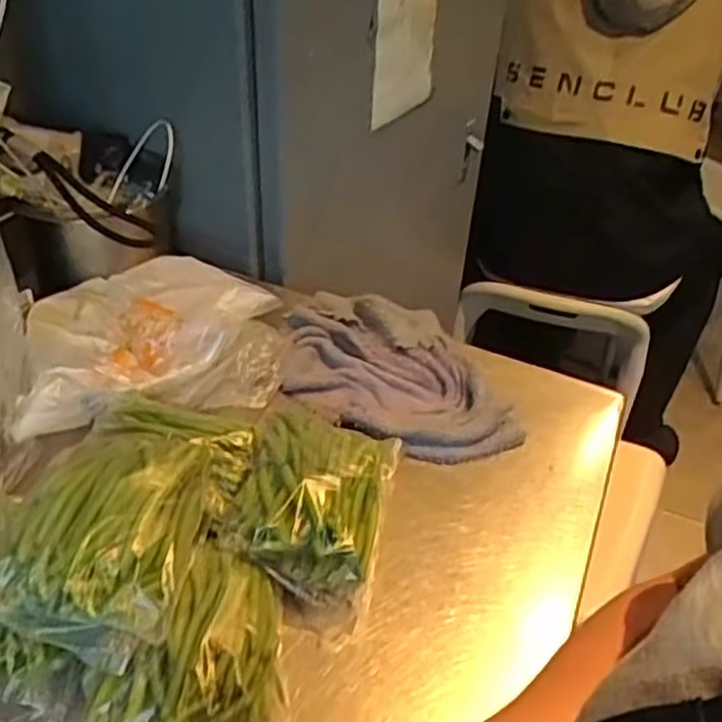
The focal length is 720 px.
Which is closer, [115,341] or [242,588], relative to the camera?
[242,588]

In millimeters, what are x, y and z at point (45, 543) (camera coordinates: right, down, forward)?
(-171, 99, 393)

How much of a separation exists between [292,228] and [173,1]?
52.6 cm

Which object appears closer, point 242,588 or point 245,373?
point 242,588

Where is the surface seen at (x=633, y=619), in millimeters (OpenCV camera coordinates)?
(140, 133, 373)

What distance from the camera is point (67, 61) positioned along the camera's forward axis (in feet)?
2.632

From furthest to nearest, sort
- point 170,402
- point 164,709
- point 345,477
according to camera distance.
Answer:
point 170,402 > point 345,477 > point 164,709

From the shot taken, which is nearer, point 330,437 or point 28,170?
point 330,437

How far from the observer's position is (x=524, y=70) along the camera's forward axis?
1.211 metres

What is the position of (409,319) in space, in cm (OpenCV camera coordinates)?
(4.4, -3.8, 66.5)

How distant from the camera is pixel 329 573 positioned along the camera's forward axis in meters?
0.457

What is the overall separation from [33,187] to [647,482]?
3.065 feet

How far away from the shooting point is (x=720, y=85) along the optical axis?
1.180 metres

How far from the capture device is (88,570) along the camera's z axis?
1.274ft

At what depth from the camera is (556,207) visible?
1.190 meters

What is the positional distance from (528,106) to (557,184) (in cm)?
14.4

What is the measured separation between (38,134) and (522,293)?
880 mm

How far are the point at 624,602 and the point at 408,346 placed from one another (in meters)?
0.319

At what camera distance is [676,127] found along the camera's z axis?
3.715 feet

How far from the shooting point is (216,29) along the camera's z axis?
0.702 meters

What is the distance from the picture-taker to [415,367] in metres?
0.643

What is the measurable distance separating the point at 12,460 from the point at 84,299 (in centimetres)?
16.1

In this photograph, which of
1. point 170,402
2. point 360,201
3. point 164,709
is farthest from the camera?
point 360,201
